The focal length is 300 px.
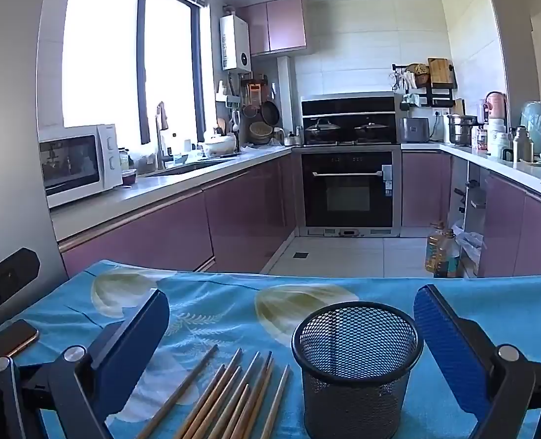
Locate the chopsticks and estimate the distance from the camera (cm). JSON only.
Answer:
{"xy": [219, 418], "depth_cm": 22.5}

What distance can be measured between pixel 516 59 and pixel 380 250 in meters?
1.716

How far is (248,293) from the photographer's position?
422 millimetres

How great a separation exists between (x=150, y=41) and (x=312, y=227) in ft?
6.635

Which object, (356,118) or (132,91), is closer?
(132,91)

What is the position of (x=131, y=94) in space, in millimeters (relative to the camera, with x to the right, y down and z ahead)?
(-893, -776, 1659)

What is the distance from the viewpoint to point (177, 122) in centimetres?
220.1

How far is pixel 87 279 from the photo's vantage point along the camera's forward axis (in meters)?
0.497

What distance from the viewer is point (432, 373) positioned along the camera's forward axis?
239 mm

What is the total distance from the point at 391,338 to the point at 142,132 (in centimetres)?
195.0

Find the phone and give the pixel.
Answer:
[10, 342]

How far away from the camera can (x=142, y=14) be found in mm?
1572

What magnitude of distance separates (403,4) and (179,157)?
2.560 meters

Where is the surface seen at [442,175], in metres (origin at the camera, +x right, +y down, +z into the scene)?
(1.372, -0.346, 2.130)

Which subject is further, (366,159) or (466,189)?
(366,159)

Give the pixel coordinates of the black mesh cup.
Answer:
[355,379]

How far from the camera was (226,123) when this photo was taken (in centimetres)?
241.8

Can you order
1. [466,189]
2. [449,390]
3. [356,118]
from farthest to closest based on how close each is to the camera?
[356,118] → [466,189] → [449,390]

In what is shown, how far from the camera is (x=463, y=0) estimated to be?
1529 millimetres

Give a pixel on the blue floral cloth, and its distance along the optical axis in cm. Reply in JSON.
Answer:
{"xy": [534, 310], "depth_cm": 26.7}

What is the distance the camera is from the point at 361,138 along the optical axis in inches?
95.36
